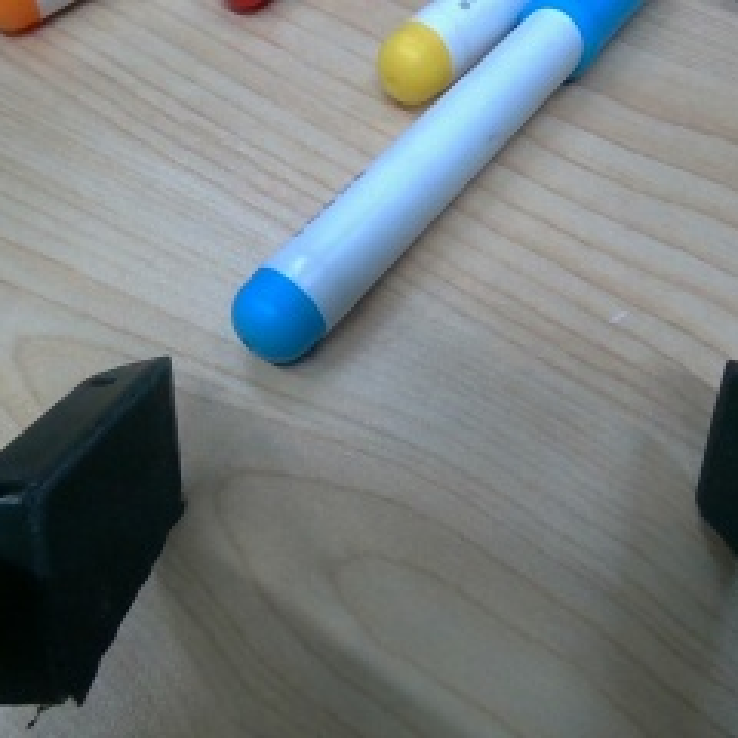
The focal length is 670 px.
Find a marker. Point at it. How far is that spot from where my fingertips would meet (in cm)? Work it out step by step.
Where the fingertips would meet: at (426, 407), depth ≈ 11.2 cm
Marker: at (299, 293), depth ≈ 10.4 cm
Ahead = object depth − fingertip depth = 10.4 − 11.2 = -0.8 cm
Right of the fingertips ≈ -2.0 cm
Down from the fingertips ≈ -1.8 cm
Distance = √(ahead² + right² + down²) = √((-0.8)² + (-2.0)² + (-1.8)²) = 2.8 cm
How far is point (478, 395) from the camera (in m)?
0.110
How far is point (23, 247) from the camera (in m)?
0.124
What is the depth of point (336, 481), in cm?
10.3
